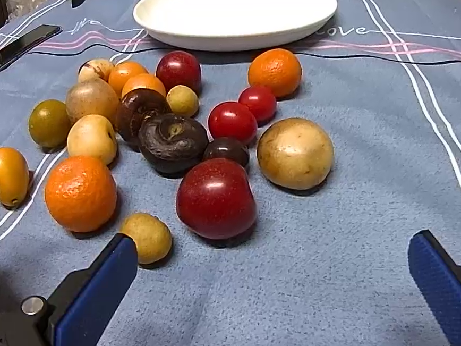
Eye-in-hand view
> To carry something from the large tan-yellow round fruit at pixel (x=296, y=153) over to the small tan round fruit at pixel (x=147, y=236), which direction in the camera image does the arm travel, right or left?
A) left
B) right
A) left
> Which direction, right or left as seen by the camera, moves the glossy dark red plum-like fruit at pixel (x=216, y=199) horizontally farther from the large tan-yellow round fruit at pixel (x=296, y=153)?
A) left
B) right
A) left
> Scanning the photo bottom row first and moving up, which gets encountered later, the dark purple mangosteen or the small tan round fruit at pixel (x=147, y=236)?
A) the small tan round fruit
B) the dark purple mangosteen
B) the dark purple mangosteen
